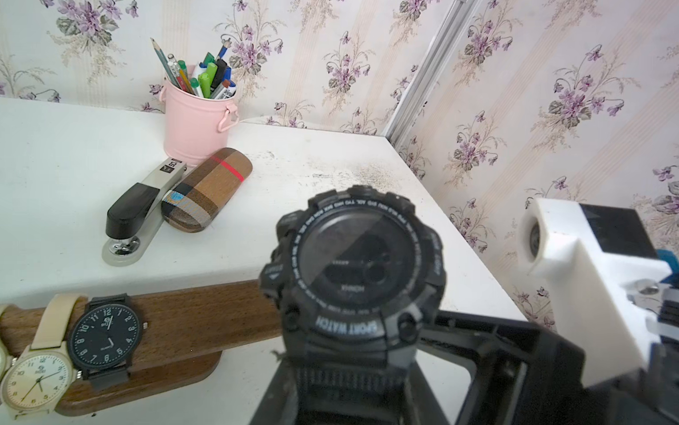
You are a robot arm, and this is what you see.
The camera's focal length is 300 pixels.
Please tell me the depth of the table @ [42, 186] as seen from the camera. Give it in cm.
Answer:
36.4 centimetres
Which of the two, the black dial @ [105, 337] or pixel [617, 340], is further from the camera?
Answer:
The black dial @ [105, 337]
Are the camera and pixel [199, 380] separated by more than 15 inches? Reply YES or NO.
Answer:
NO
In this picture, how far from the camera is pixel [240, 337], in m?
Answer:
0.261 metres
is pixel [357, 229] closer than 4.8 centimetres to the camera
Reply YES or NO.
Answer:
NO
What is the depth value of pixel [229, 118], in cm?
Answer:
44.5 centimetres
